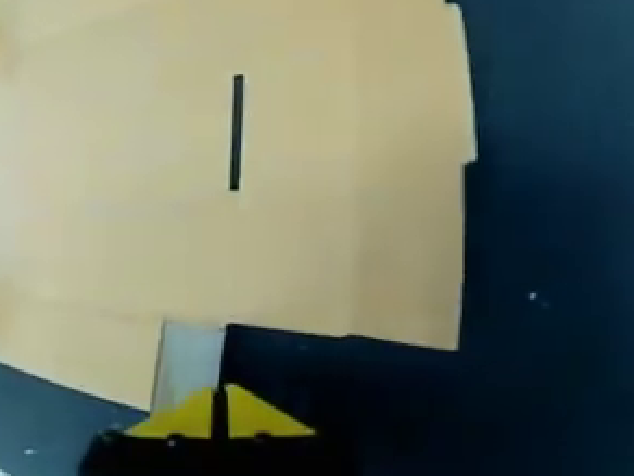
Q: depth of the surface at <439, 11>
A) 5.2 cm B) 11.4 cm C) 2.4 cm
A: B
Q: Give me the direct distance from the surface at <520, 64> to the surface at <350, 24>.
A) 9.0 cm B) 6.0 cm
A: B
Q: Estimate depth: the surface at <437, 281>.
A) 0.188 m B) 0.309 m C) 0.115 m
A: C
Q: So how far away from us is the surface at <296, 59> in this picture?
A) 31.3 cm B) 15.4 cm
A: B
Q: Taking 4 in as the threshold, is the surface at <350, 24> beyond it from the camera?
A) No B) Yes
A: B
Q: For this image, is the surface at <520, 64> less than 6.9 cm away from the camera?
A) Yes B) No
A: B
